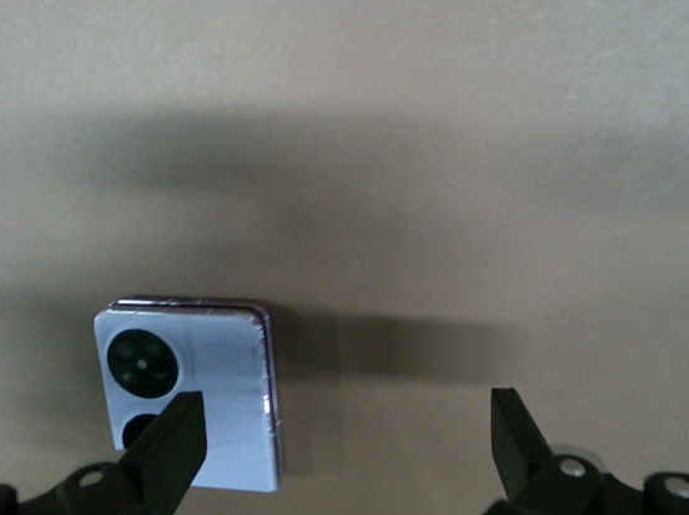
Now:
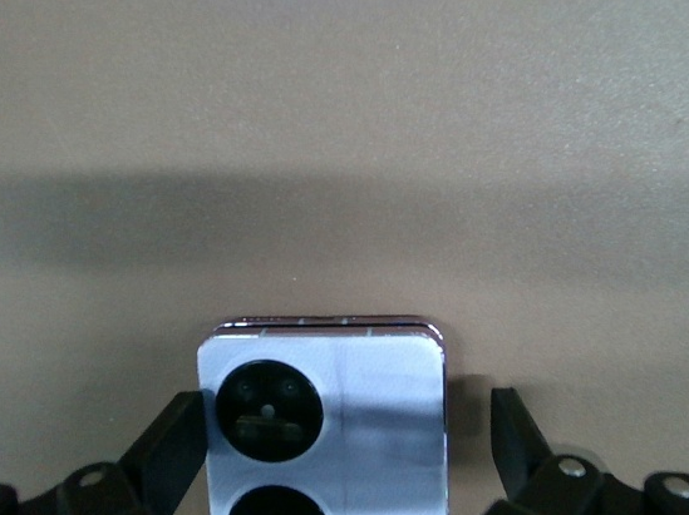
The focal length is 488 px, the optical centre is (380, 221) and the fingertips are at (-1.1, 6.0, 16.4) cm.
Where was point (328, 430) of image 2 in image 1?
[183, 379]
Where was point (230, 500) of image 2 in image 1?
[122, 424]
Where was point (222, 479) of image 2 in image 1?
[116, 409]
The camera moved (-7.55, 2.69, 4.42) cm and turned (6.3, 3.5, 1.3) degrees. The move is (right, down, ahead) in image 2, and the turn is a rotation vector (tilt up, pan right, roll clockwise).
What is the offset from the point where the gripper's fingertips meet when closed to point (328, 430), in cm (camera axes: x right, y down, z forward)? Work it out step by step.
Same point in image 1: (183, 379)
Lens distortion: small
Without the rotation = (183, 379) rotated by (-6.3, -3.5, -1.3) degrees = (142, 451)
Parallax in x = 142 - 328 = -186 px
Pixels from centre = 142 - 380 = -238 px
Depth = (focal length × move right - pixels from centre × move ahead) / parallax = (488 × (-7.55) - (-238) × 4.42) / (-186) = (-3684.4 - (-1051.96)) / (-186) = -2632.44 / (-186) = 14.2 cm
Right of the camera = (x - centre x) × depth / focal length = (328 - 380) × 14.2 / 488 = -1.5 cm
Down from the camera = (y - centre y) × depth / focal length = (430 - 221) × 14.2 / 488 = 6.1 cm
From the fingertips = (right, down, depth) - fingertips = (-1.5, 6.1, 14.2) - (-1.1, 6.0, 16.4) = (-0.4, 0.1, -2.2) cm
Would the fingertips close on that exact spot? yes
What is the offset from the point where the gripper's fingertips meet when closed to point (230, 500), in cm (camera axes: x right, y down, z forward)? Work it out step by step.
Same point in image 1: (122, 424)
Lens distortion: small
Without the rotation = (122, 424) rotated by (-6.3, -3.5, -1.3) degrees = (72, 506)
Parallax in x = 72 - 230 = -158 px
Pixels from centre = 72 - 380 = -308 px
Depth = (focal length × move right - pixels from centre × move ahead) / parallax = (488 × (-7.55) - (-308) × 4.42) / (-158) = (-3684.4 - (-1361.36)) / (-158) = -2323.04 / (-158) = 14.7 cm
Right of the camera = (x - centre x) × depth / focal length = (230 - 380) × 14.7 / 488 = -4.5 cm
Down from the camera = (y - centre y) × depth / focal length = (500 - 221) × 14.7 / 488 = 8.4 cm
From the fingertips = (right, down, depth) - fingertips = (-4.5, 8.4, 14.7) - (-1.1, 6.0, 16.4) = (-3.4, 2.4, -1.7) cm
Would the fingertips close on that exact spot? no
